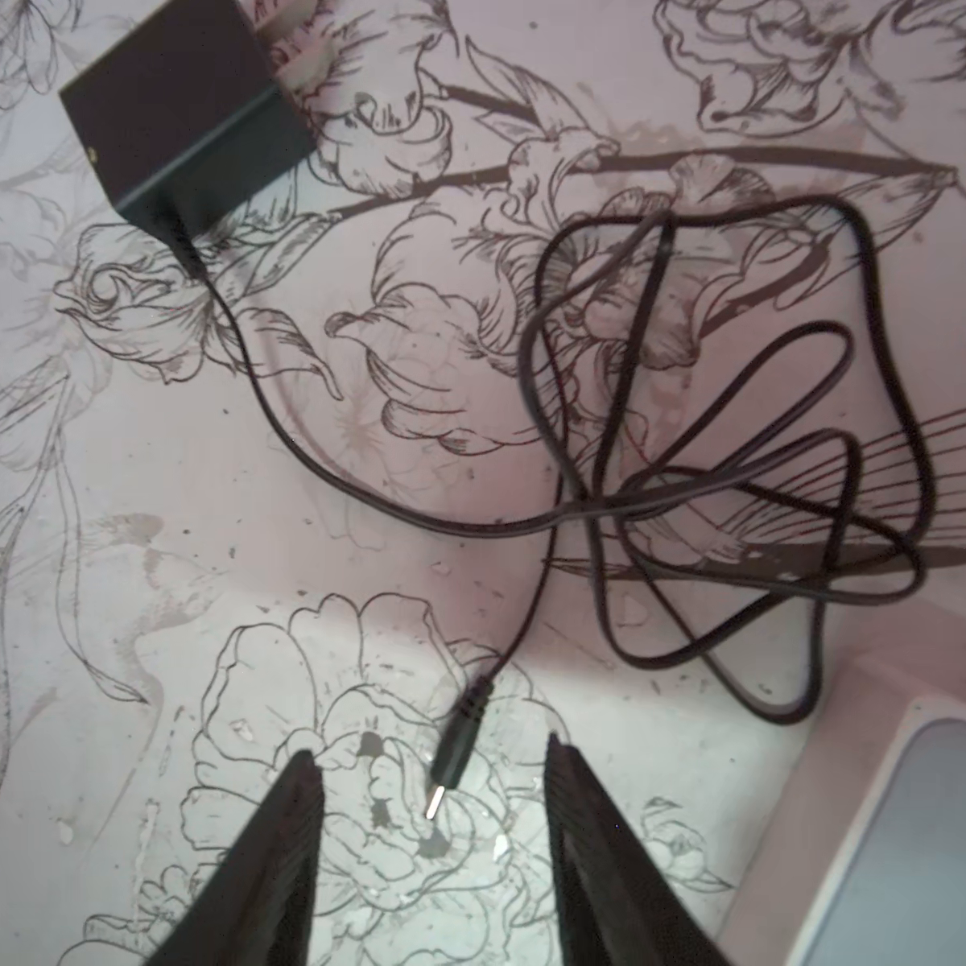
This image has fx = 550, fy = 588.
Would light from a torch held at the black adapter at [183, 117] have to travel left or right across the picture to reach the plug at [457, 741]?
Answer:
Right
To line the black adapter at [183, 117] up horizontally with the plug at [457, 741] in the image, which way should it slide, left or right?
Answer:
Right
